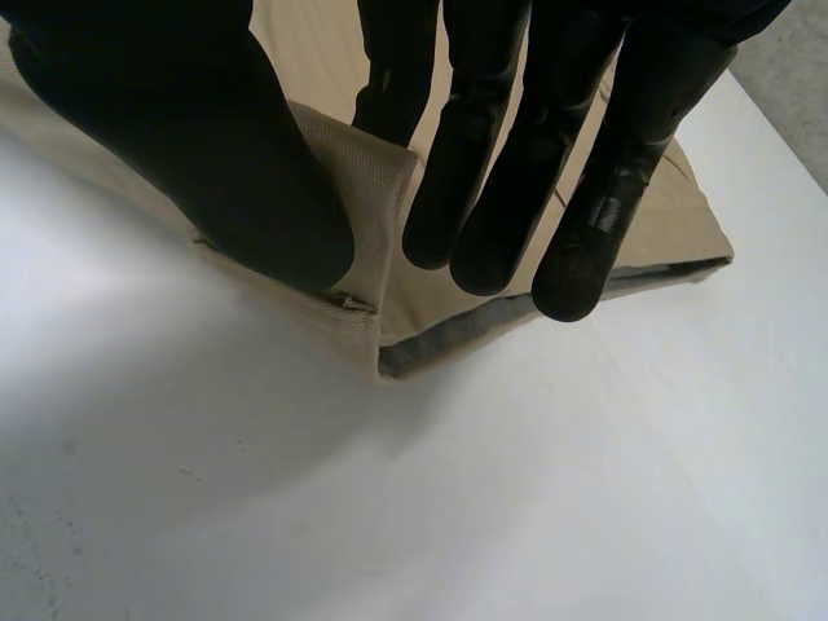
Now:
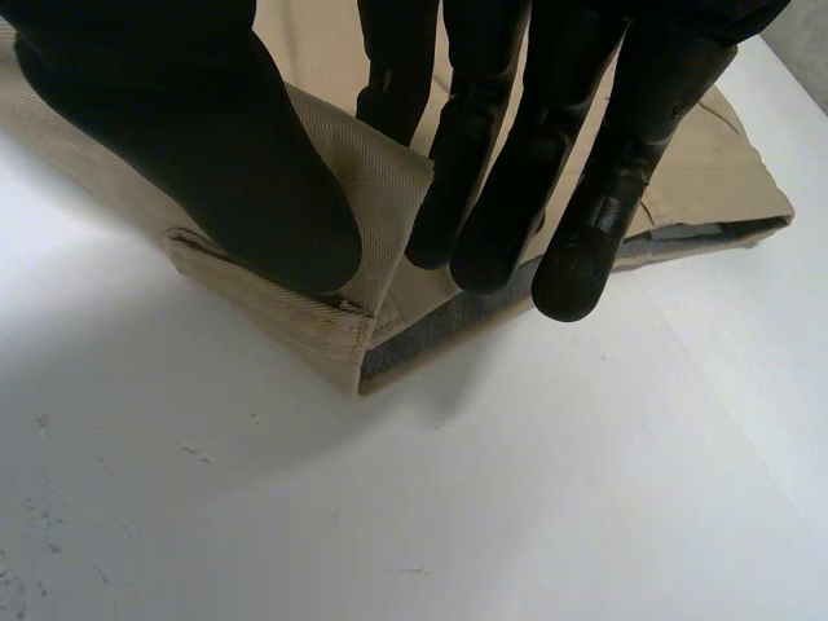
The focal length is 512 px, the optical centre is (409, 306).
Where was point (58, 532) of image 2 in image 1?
[81, 539]
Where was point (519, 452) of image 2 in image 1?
[468, 473]
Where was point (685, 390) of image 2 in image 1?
[624, 416]
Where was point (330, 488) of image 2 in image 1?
[303, 504]
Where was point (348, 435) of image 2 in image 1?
[320, 459]
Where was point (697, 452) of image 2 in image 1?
[631, 472]
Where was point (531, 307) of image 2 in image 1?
[487, 343]
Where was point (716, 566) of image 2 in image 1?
[639, 572]
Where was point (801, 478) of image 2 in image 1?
[726, 495]
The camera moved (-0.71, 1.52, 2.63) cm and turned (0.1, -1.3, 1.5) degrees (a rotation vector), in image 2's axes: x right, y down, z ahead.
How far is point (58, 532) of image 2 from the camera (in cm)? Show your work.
Same point in image 1: (81, 539)
Lens distortion: small
Without the rotation = (81, 539) rotated by (-0.1, 1.3, -1.5) degrees = (103, 545)
Disparity in x = 103 - 58 = 45 px
Pixels from centre = 103 - 409 = -306 px
Depth = (focal length * move right - pixels from centre * move ahead) / disparity = (512 * (-0.71) - (-306) * 2.63) / 45 = (-363.52 - (-804.78)) / 45 = 441.26 / 45 = 9.8 cm
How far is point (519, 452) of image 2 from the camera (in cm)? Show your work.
Same point in image 1: (468, 473)
Lens distortion: small
Without the rotation = (468, 473) rotated by (-0.1, 1.3, -1.5) degrees = (484, 473)
Disparity in x = 484 - 519 = -35 px
Pixels from centre = 484 - 409 = 75 px
Depth = (focal length * move right - pixels from centre * move ahead) / disparity = (512 * (-0.71) - 75 * 2.63) / (-35) = (-363.52 - 197.25) / (-35) = -560.77 / (-35) = 16.0 cm
